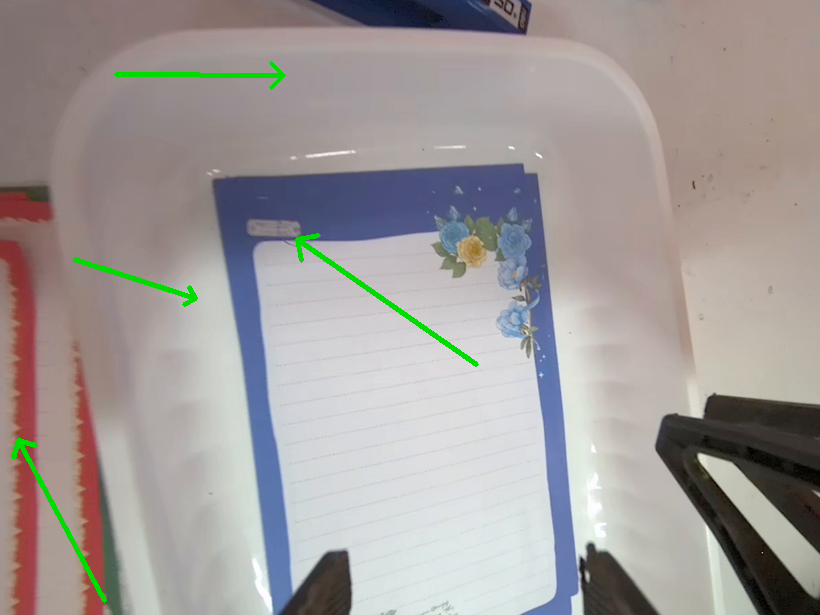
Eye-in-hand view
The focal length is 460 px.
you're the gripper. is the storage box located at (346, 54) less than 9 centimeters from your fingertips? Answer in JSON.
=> {"answer": false}
